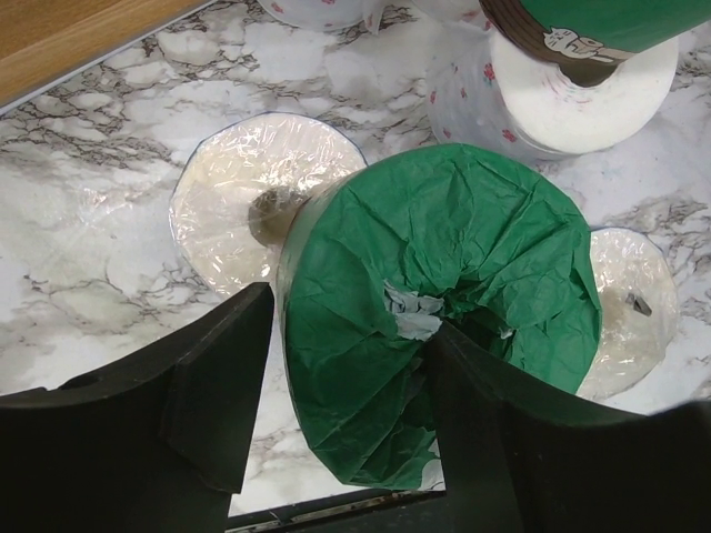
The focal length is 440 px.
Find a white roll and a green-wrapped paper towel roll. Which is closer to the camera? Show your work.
White roll: pixel (246, 182), depth ≈ 22.3 cm
Green-wrapped paper towel roll: pixel (448, 232), depth ≈ 12.5 cm
Compare the depths: 12.5 < 22.3
Closer to the camera: green-wrapped paper towel roll
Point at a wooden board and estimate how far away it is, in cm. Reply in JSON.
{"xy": [50, 38], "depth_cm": 27.7}
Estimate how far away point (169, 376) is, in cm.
8.1
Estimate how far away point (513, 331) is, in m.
0.134
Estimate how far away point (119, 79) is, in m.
0.298
